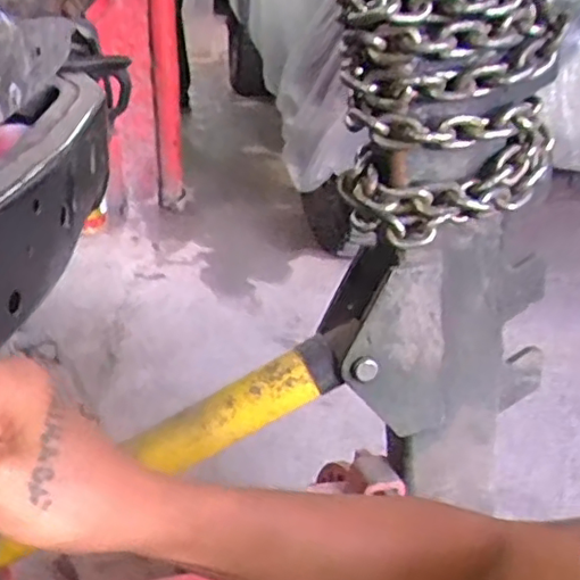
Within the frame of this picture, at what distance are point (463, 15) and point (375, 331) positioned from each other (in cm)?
29.8

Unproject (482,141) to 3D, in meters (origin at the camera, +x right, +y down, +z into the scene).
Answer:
(0.175, -0.135, 0.629)

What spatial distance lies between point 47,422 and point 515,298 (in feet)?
1.86

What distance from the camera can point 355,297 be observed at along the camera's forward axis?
73.6 centimetres

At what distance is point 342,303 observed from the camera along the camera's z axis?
739 millimetres

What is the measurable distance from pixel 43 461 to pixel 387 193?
1.362 ft

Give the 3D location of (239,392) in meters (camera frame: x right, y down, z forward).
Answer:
(-0.051, 0.104, 0.697)

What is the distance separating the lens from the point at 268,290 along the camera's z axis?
2.00 m

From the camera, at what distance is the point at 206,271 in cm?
208.4

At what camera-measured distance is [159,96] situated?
2.29 metres

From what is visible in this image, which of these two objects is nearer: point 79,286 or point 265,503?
point 265,503

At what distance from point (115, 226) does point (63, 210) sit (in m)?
1.77

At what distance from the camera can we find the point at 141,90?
2252 mm

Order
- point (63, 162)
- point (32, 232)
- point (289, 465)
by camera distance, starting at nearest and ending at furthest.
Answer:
point (32, 232)
point (63, 162)
point (289, 465)

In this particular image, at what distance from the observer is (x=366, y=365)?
686mm

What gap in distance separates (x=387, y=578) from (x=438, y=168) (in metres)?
0.38

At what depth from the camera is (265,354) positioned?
168.4cm

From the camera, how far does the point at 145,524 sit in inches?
12.73

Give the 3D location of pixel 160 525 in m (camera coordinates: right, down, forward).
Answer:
(-0.061, 0.112, 0.328)

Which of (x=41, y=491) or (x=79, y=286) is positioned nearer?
(x=41, y=491)

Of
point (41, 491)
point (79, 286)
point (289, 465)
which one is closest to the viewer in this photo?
point (41, 491)

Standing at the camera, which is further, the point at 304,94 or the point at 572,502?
the point at 304,94

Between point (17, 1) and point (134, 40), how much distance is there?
5.399 feet
